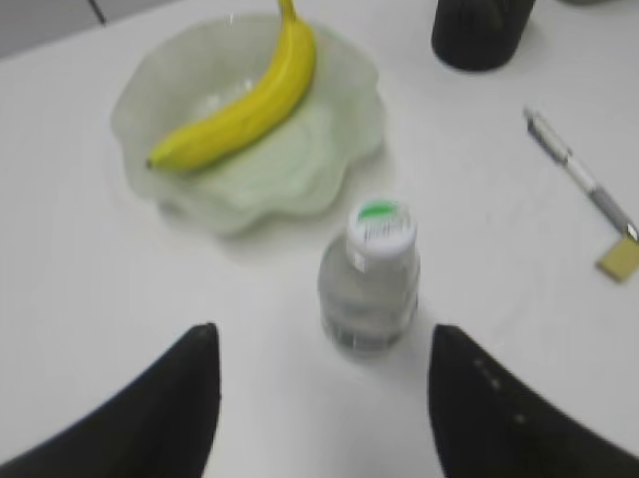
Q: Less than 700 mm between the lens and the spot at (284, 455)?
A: yes
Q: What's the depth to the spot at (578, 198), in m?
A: approx. 0.424 m
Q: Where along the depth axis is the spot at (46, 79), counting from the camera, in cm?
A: approx. 50.3 cm
